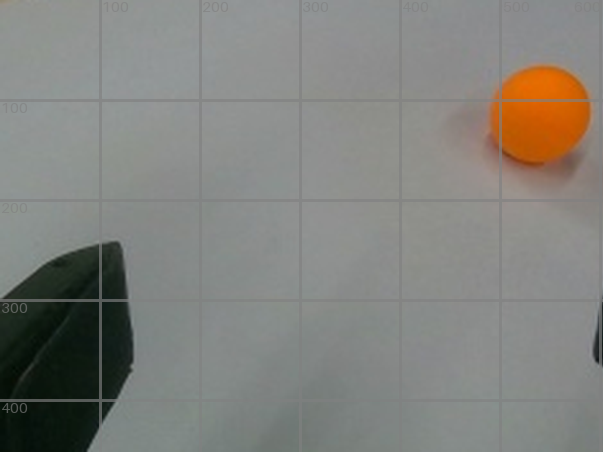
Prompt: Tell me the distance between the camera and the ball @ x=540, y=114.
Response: Approximately 9in

